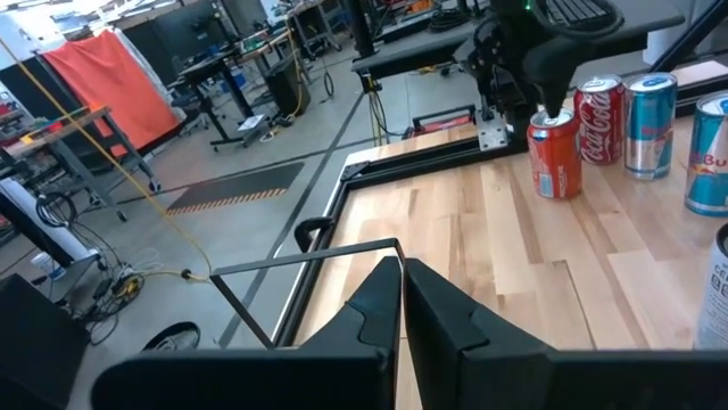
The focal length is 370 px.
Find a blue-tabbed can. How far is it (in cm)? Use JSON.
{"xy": [653, 87], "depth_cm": 44.9}
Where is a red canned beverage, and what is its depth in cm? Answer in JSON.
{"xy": [552, 131], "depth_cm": 48.2}
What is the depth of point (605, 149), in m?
0.55
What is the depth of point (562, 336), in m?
0.38
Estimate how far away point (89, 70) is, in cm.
441.0
